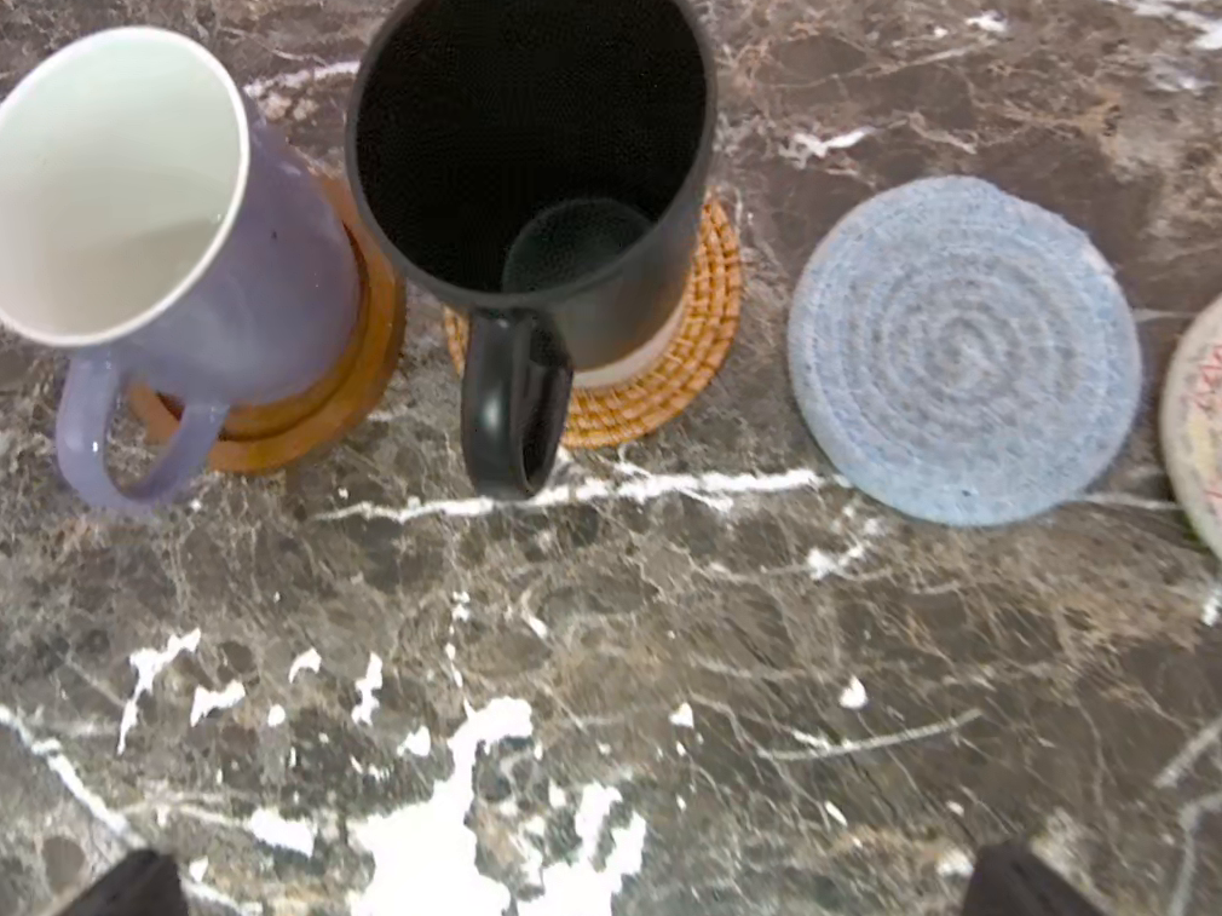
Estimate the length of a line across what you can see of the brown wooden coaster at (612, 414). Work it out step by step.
Physical size ≈ 8.0 cm
Edge pixels: (599, 447), (738, 249)
Size in the image = √((738 − 599)² + (447 − 249)²) = 242 px
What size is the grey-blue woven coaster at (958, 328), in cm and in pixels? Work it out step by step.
Physical size ≈ 10.5 cm
Edge pixels: (889, 505), (1038, 206)
Size in the image = √((1038 − 889)² + (505 − 206)²) = 334 px
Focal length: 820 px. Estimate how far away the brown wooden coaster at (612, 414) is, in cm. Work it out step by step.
Depth = focal length × physical size / size in the image = 820 × 8.0 / 242 = 27.1 cm
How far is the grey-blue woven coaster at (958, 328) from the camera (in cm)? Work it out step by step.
Depth = focal length × physical size / size in the image = 820 × 10.5 / 334 = 25.8 cm
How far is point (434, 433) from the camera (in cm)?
29.1
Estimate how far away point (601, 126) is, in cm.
24.9
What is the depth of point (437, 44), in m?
0.212
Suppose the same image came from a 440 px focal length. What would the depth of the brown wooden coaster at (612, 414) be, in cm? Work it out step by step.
Depth = focal length × physical size / size in the image = 440 × 8.0 / 242 = 14.5 cm
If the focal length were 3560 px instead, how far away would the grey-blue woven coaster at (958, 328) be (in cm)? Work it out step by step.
Depth = focal length × physical size / size in the image = 3560 × 10.5 / 334 = 111.9 cm
